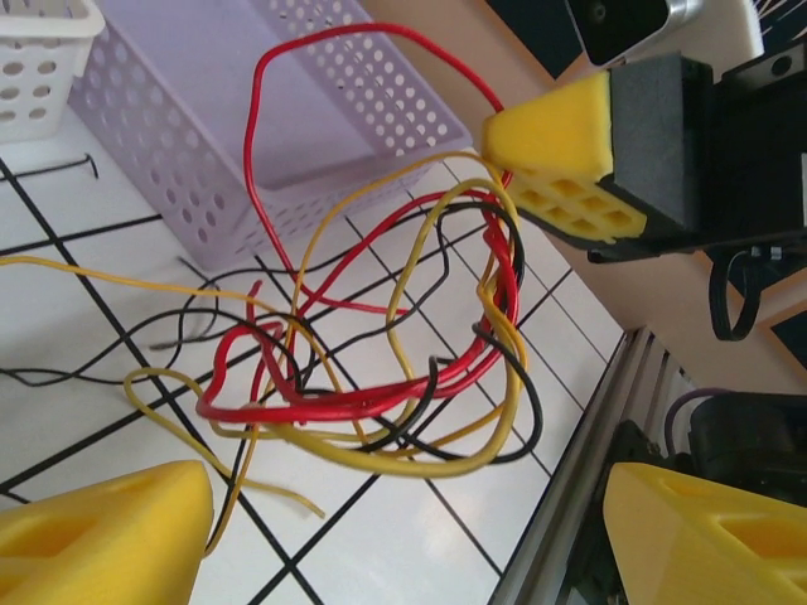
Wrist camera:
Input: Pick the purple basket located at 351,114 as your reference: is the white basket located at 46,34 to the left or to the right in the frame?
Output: left
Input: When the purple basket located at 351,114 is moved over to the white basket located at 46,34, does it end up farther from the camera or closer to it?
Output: closer
